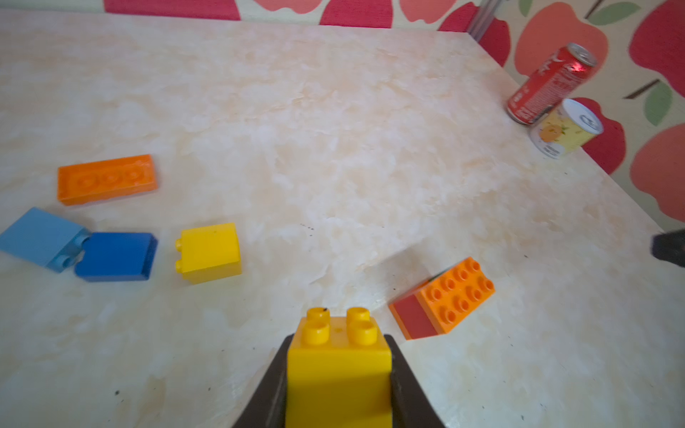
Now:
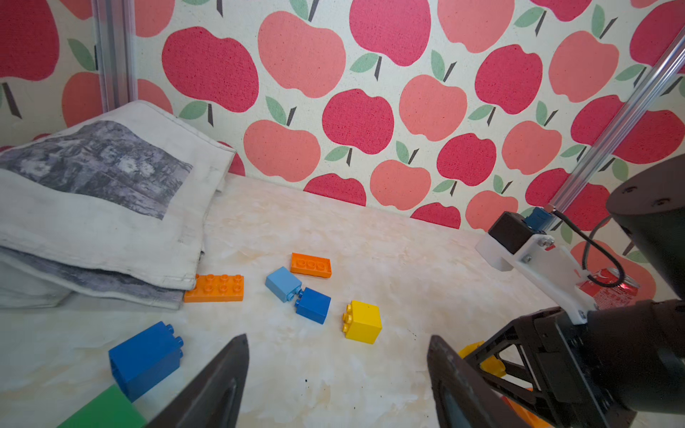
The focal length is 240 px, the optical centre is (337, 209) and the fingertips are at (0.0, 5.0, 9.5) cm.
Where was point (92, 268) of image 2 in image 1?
out of view
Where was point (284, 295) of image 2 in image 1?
[47, 263]
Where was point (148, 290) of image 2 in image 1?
out of view
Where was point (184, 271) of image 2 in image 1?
out of view
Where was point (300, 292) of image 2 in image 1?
[83, 247]
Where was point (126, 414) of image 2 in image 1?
out of view
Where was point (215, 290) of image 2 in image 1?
out of view
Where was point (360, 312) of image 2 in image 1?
[195, 251]
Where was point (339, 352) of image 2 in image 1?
[181, 313]
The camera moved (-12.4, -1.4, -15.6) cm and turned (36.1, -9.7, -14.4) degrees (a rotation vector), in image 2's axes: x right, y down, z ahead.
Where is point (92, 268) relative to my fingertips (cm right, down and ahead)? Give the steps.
Same point in image 1: out of view, so can't triangulate
Estimated depth ~ 21.6 cm
Right of the camera ~ -22.2 cm
Down from the camera ~ 5.0 cm
Offset = (right, down, depth) - fingertips = (-22.2, 5.0, 21.6) - (0.0, 5.0, 9.5) = (-22.2, 0.0, 12.1) cm
Is that point where the fingertips would close? no
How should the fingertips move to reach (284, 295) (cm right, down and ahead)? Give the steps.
Same point in image 1: (47, 263)
Lens distortion: small
With the camera's turn undone = (47, 263) rotated by (-36.1, 9.7, 14.4) degrees = (49, 350)
Shift in x = 49 - 284 = -235 px
Pixels from centre = 49 - 337 = -288 px
Depth = (focal length * move right - pixels from centre * move ahead) / shift = (240 * (-12.4) - (-288) * (-15.6)) / (-235) = (-2976 - 4492.8) / (-235) = -7468.8 / (-235) = 31.8 cm
Right of the camera ~ -7.0 cm
Down from the camera ~ 10.7 cm
Offset = (right, down, depth) - fingertips = (-7.0, 10.7, 31.8) - (0.0, 5.0, 9.5) = (-7.0, 5.7, 22.3) cm
Is that point where the fingertips would close? no
